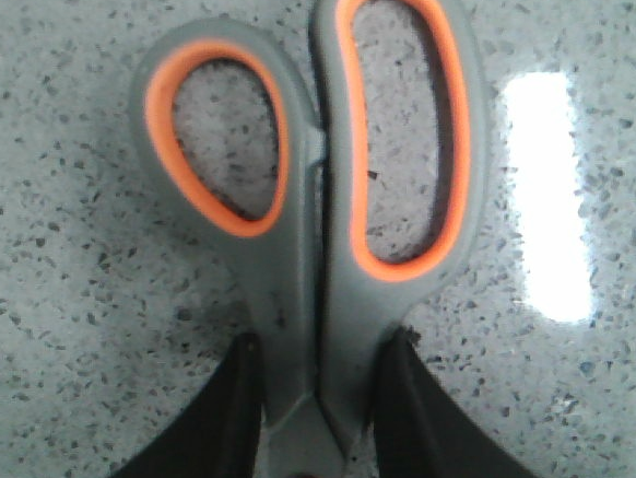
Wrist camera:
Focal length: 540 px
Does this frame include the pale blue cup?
nope
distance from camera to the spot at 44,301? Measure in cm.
around 13.6 cm
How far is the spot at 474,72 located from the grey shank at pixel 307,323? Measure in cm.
around 6.4 cm
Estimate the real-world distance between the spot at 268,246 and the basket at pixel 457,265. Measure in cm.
basket not visible
